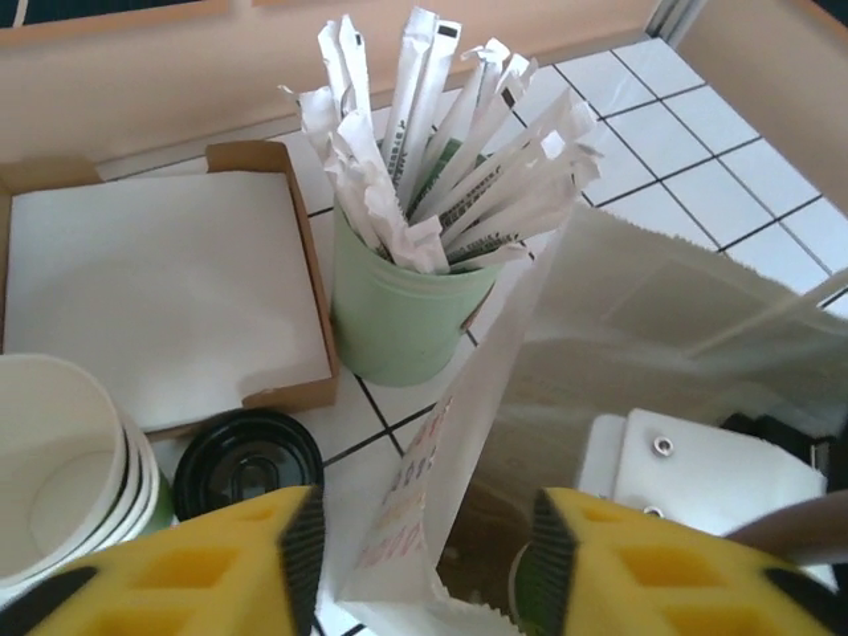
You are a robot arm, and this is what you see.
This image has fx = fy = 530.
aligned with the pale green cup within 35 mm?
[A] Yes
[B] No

B

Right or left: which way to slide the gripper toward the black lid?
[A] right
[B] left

B

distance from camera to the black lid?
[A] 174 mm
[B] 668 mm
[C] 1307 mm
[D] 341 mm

D

